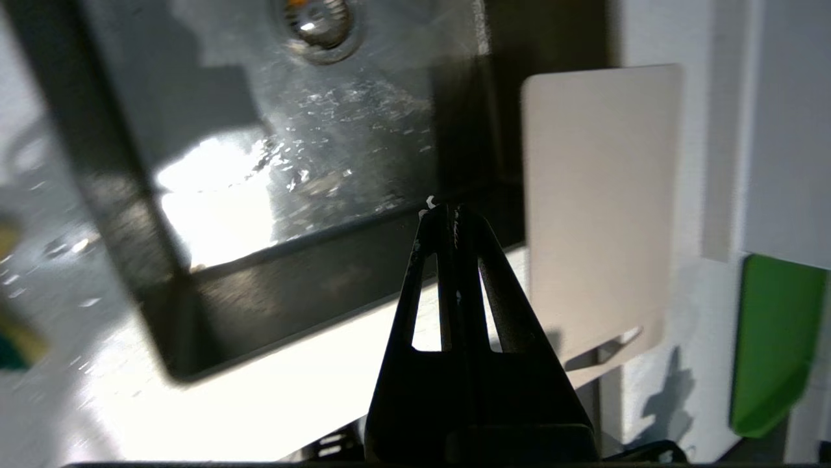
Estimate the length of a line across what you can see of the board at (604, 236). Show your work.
Physical size ≈ 37.1 cm
Edge pixels: (602, 69), (607, 372)
Size in pixels = √((607 − 602)² + (372 − 69)²) = 303 px
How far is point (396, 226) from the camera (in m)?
0.552
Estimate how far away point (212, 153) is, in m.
0.481
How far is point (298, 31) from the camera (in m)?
0.501
